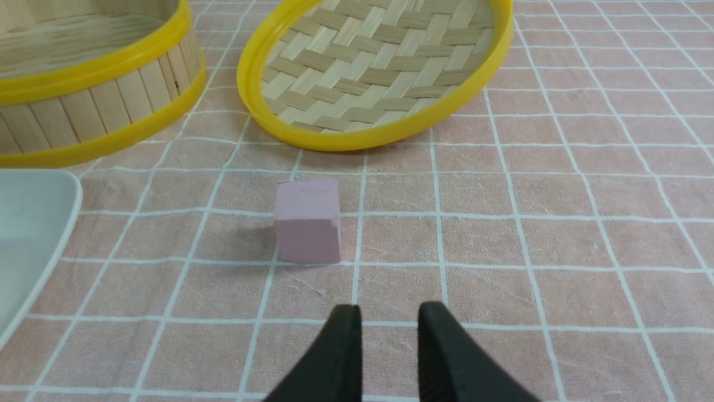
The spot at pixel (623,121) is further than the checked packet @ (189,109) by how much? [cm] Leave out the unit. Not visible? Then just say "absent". absent
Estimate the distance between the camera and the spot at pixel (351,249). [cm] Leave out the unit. 29.9
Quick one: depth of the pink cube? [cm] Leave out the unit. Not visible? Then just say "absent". 26.9
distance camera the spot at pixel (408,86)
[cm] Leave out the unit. 38.4
